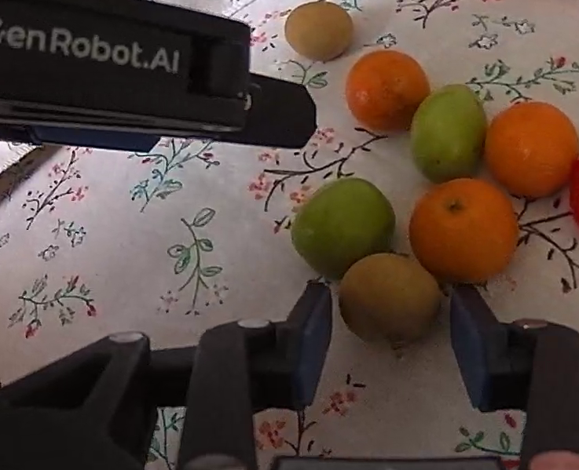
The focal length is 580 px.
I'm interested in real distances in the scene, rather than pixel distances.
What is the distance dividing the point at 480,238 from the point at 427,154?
41mm

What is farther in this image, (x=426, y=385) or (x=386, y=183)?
(x=386, y=183)

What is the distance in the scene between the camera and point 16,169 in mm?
329

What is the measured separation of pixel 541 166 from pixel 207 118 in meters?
0.111

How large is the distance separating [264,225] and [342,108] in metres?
0.060

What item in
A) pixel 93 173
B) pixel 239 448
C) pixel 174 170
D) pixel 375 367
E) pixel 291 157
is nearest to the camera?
pixel 239 448

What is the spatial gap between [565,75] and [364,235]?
0.342ft

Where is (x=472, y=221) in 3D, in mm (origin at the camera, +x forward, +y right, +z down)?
(157, 50, -3)

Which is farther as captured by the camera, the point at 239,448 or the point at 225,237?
the point at 225,237

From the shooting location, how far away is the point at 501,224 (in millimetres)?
157

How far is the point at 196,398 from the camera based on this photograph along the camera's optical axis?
76mm

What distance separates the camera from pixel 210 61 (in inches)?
3.84

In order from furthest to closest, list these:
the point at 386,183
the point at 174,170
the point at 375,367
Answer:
the point at 174,170, the point at 386,183, the point at 375,367

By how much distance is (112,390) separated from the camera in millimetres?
77

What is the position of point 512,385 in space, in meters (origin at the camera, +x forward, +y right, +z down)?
(0.091, 0.036, 0.026)

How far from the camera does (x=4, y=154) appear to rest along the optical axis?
0.302 metres

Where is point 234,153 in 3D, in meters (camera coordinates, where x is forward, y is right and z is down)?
(0.246, -0.024, -0.034)

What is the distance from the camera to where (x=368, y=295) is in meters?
0.149

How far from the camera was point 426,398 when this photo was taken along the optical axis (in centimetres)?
15.9

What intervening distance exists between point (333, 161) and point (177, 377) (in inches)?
5.62

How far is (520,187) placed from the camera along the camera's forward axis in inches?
6.72

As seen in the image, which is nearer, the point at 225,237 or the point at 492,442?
the point at 492,442

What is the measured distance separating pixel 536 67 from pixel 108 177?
201 millimetres
